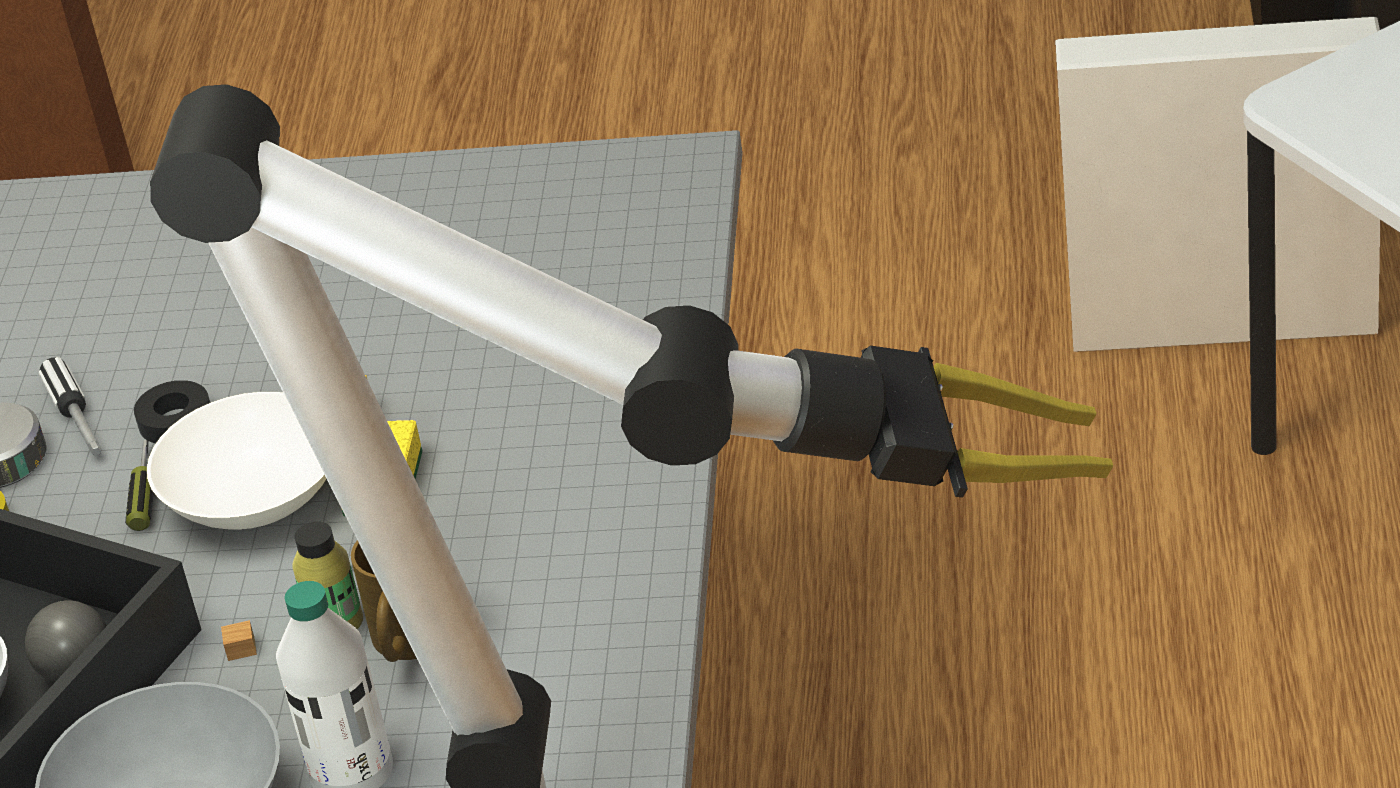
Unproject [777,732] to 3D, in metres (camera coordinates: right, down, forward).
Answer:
(0.080, 0.350, 3.250)

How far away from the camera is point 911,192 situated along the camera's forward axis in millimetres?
3974

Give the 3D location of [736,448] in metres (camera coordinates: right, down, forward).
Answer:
(0.042, 0.063, 3.619)

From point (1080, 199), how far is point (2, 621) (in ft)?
4.72

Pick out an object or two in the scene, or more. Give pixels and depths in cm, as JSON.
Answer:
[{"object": "block", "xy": [238, 640], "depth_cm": 251.9}, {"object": "bowl", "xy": [236, 463], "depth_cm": 271.8}]

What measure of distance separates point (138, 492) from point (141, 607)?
0.717 ft

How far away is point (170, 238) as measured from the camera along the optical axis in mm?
3010

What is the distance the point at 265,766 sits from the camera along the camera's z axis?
2383 millimetres

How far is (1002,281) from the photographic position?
3806mm

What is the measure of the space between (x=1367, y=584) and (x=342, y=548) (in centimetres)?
128.0

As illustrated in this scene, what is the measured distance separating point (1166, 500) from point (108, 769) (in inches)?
56.41

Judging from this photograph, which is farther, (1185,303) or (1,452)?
(1185,303)

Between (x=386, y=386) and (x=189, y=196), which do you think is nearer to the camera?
(x=189, y=196)

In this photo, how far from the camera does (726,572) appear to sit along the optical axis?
345.4 cm

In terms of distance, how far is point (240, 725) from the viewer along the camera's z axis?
2.42 m

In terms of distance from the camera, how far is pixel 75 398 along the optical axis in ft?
9.16

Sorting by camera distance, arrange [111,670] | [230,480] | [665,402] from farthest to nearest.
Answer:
[230,480], [111,670], [665,402]

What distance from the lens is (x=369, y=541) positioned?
6.870ft
